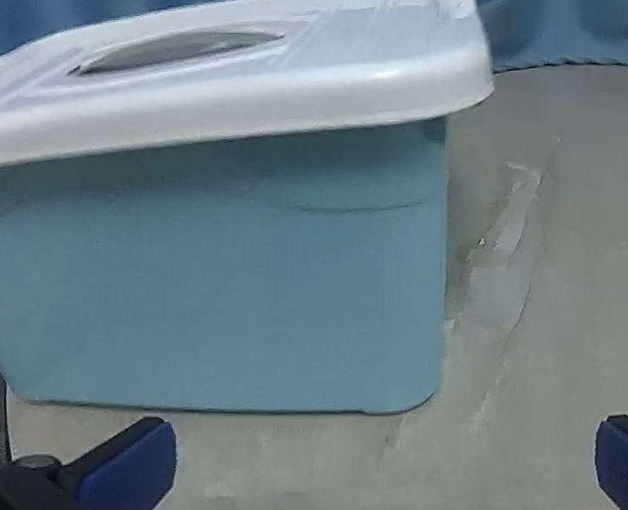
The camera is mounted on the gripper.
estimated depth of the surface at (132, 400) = 0.345 metres
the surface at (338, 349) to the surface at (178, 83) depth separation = 0.066 metres
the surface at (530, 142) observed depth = 0.617 metres
